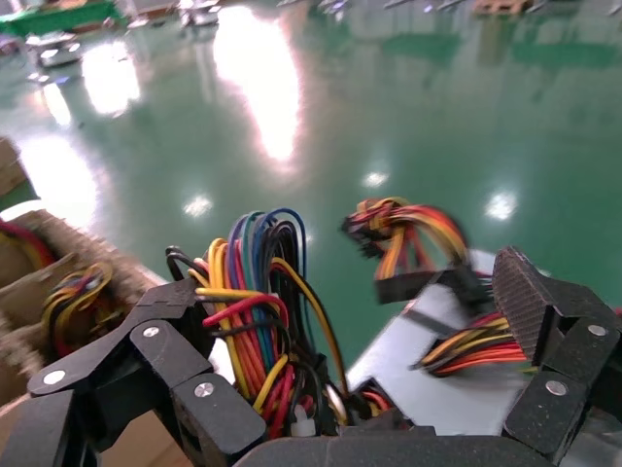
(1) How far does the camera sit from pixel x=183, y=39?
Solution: 5.948 m
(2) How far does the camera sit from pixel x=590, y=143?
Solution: 2.714 m
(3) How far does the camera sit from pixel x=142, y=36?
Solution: 6.285 m
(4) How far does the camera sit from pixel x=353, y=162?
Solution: 2.764 m
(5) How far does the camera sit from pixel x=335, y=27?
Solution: 5.842 m
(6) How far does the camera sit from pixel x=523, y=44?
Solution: 4.609 m
